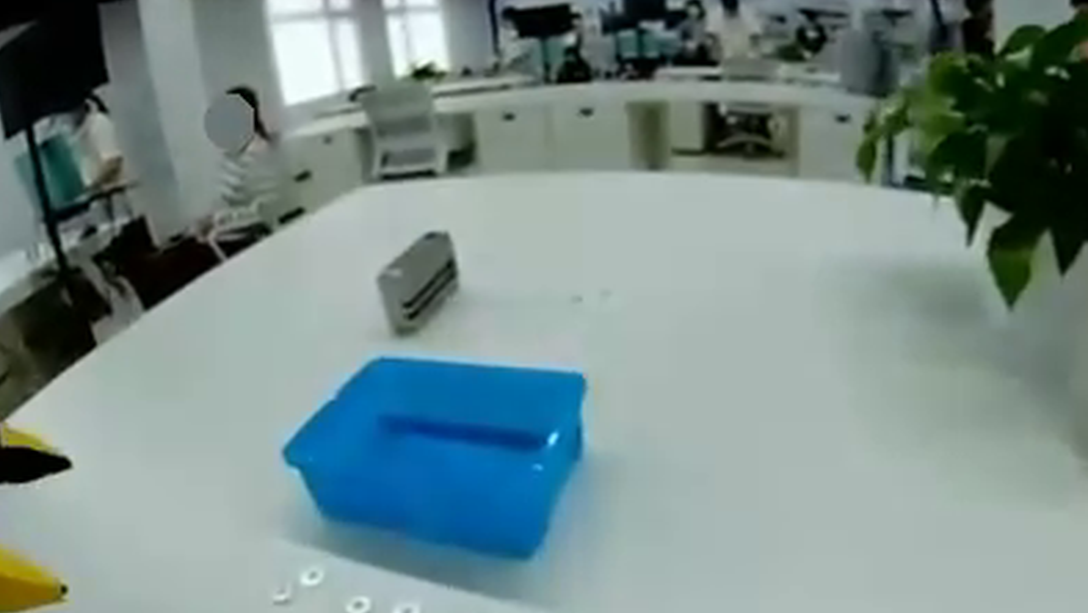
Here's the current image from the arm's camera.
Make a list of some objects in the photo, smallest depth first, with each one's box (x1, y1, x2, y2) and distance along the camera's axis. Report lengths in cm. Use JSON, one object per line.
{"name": "blue plastic basket", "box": [284, 359, 585, 558], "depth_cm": 39.6}
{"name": "gray stapler", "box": [378, 232, 458, 334], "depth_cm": 57.6}
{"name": "office chair", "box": [362, 80, 447, 182], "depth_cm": 290.1}
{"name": "office chair", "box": [712, 55, 781, 155], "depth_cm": 456.8}
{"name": "black monitor", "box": [511, 6, 577, 39], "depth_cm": 487.5}

